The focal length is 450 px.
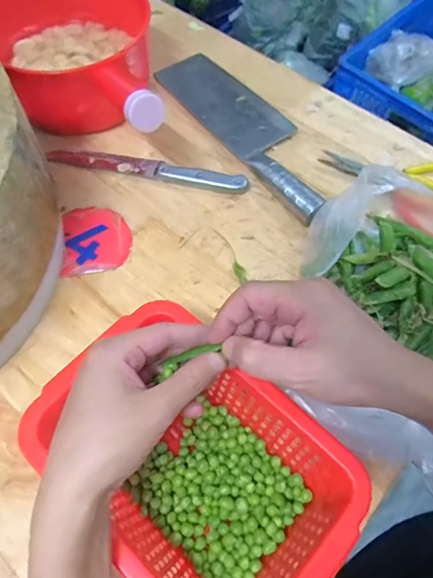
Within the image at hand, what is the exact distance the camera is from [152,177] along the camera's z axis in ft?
1.755

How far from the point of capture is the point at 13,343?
445 mm

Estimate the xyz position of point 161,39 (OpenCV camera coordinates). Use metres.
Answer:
(-0.080, -0.366, 0.666)

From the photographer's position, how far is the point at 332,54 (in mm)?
1428

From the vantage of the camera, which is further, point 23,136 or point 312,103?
point 312,103

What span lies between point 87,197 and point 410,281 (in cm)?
36.5

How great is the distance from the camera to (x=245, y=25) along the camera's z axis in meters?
1.396

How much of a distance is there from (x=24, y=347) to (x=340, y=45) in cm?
142.2

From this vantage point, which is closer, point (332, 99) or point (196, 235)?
point (196, 235)

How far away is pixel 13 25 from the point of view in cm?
58.0

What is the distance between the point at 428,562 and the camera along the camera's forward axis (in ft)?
1.616

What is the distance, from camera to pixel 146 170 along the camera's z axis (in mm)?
538

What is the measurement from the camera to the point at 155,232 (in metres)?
0.504

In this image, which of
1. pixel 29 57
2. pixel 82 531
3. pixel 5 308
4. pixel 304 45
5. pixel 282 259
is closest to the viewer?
pixel 82 531

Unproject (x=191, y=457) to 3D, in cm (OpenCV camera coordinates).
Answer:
(-2.1, 14.2, 38.2)

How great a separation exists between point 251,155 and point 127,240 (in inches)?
7.18

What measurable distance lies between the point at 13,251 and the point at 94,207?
16.1 centimetres

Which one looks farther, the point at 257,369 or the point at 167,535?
the point at 167,535

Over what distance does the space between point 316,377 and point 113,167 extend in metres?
0.374

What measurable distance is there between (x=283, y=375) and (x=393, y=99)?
3.623 ft

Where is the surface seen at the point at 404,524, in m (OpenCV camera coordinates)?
(0.213, 0.267, 0.513)

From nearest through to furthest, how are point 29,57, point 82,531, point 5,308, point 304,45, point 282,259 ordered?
point 82,531, point 5,308, point 282,259, point 29,57, point 304,45

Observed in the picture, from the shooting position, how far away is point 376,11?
1.425 metres
